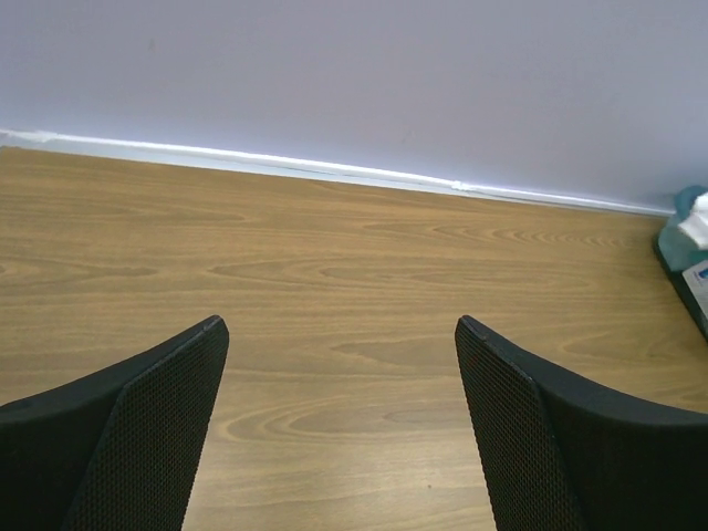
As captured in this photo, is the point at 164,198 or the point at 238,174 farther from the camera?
the point at 238,174

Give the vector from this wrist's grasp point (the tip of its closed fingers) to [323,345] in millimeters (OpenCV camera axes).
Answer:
(-29, 60, 310)

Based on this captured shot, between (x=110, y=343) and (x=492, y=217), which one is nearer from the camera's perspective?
(x=110, y=343)

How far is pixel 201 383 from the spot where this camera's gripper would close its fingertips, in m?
0.047

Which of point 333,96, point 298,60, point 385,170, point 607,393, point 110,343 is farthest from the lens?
point 385,170

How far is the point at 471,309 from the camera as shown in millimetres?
534

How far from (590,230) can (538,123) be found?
0.686ft

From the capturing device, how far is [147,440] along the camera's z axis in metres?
0.095

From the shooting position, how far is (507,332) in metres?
0.531

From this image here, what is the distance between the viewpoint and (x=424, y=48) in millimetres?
462

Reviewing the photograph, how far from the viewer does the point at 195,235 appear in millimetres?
485

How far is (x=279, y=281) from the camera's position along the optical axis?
483mm

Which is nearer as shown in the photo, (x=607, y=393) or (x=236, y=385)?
(x=607, y=393)

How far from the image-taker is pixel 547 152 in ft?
2.009

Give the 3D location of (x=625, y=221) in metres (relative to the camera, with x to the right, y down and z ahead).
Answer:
(0.441, -0.080, 0.705)

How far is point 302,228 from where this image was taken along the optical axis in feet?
1.730

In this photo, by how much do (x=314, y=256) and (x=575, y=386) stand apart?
0.439m

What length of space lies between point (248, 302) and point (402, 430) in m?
0.207

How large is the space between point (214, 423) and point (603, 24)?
564 millimetres

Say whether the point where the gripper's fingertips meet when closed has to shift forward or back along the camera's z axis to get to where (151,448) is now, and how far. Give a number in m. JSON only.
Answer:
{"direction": "back", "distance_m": 0.053}

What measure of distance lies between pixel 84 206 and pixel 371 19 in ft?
1.189

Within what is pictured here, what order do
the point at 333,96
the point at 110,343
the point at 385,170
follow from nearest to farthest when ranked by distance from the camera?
the point at 110,343
the point at 333,96
the point at 385,170

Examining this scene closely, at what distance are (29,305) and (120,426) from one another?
0.412 metres

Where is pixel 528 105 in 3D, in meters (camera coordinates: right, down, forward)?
(0.215, -0.207, 0.539)

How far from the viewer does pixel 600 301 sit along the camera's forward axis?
0.599 m

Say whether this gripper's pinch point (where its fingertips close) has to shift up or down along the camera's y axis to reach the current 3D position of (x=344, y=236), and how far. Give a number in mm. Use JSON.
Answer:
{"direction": "up", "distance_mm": 62}

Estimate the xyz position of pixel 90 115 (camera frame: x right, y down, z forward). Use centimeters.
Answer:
(-31.0, -18.0, 49.8)
